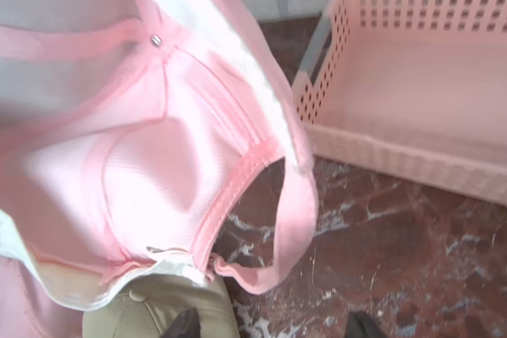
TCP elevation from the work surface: 222 mm
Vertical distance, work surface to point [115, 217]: 210 mm
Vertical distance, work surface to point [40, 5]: 277 mm
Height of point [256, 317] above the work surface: 0 mm
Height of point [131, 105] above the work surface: 219 mm
